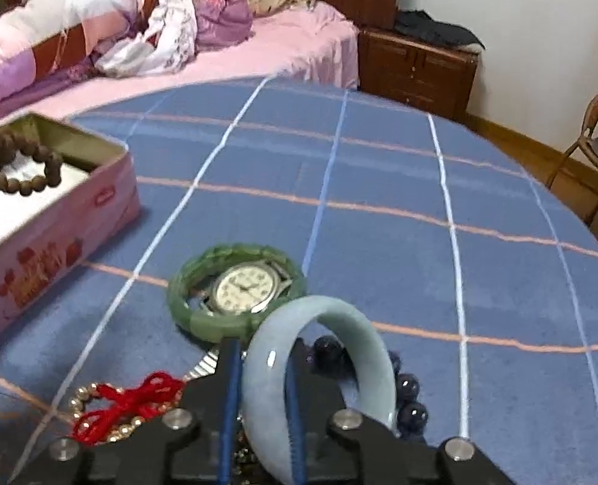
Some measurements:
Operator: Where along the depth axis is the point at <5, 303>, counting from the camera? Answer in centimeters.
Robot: ~14.5 cm
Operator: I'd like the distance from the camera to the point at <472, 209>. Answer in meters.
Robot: ~0.254 m
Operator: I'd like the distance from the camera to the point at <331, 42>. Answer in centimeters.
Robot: ~123.7 cm
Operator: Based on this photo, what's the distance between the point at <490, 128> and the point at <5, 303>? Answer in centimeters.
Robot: ~214.0 cm
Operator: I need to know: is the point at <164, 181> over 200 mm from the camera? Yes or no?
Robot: yes
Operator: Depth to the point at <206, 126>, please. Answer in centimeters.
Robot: ~31.2 cm
